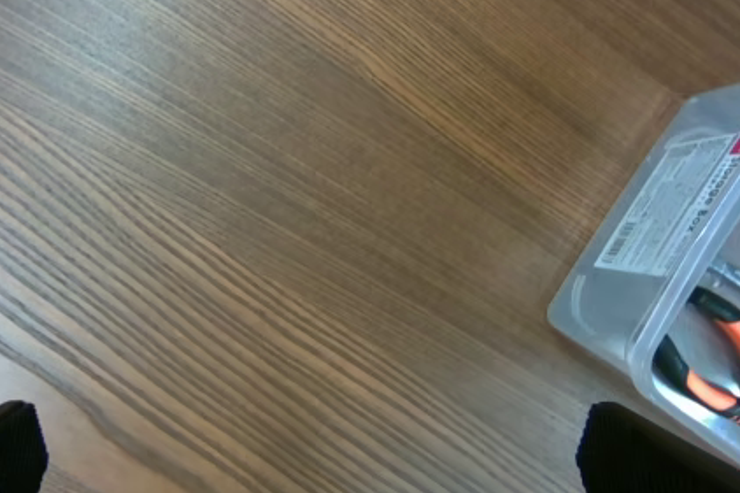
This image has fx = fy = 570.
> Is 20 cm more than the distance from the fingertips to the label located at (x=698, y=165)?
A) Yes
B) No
B
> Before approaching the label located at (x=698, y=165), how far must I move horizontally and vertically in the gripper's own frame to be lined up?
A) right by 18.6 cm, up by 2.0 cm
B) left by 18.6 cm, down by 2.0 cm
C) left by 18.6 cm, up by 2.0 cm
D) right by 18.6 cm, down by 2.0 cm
D
